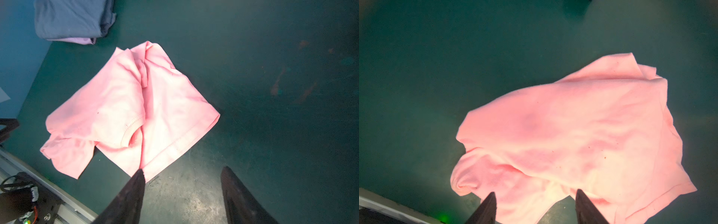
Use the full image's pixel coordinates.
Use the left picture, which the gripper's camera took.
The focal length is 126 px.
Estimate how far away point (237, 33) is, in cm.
29.3
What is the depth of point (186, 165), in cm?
25.3
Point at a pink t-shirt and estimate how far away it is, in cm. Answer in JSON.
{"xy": [126, 108], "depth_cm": 27.5}
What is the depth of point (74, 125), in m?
0.325
